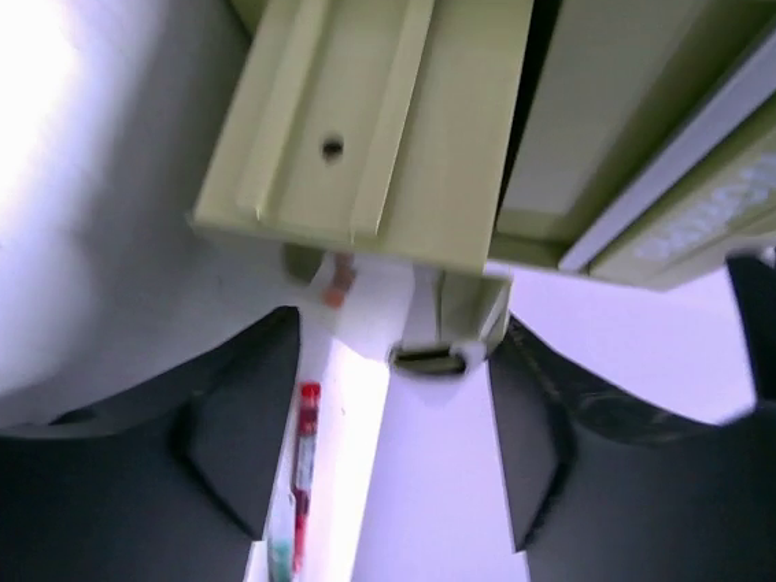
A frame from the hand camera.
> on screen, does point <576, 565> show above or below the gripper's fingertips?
below
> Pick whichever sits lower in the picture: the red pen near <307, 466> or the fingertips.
the red pen near <307, 466>
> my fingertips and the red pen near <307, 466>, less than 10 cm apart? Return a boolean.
false
